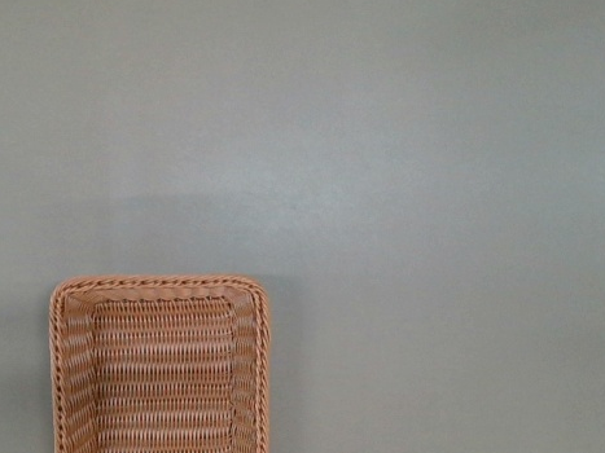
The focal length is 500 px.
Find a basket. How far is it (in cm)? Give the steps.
Pixel: (158, 357)
Endpoints: (55, 419), (267, 419)
Size in pixels = 267 - 55 = 212 px
Real size ~ 24.2 cm
Distance = focal length * real size / size in pixels = 500 * 24.2 / 212 = 57.1 cm
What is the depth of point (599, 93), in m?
0.615
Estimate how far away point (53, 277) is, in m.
0.608
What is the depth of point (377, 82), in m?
0.602
